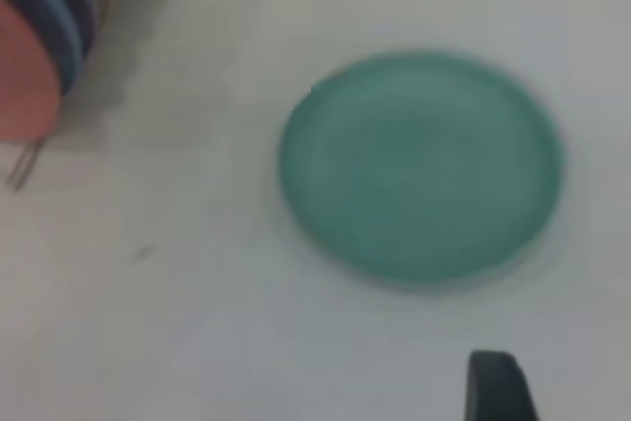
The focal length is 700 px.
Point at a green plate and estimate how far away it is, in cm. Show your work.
Position in the image: (420, 168)
Edges: (280, 166), (562, 166)
Size in the image = 562 - 280 = 282 px
Physical size ~ 20.7 cm
Distance = focal length * physical size / size in the image = 700 * 20.7 / 282 = 51.4 cm
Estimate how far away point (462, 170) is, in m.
0.522
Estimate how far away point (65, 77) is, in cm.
49.9
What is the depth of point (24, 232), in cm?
53.5
